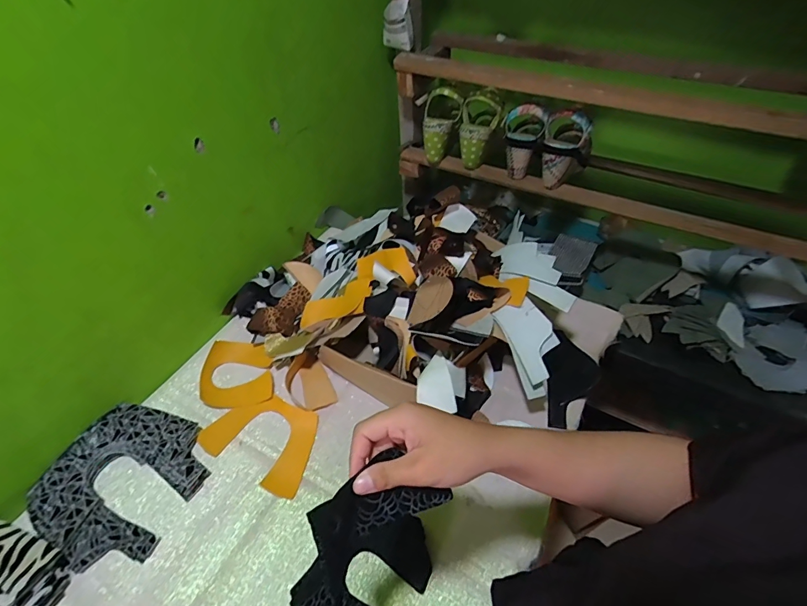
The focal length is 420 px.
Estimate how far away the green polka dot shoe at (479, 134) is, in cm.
86.3
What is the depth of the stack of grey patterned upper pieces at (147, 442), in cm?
56.9
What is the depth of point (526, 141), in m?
0.819
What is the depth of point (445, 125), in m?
0.859
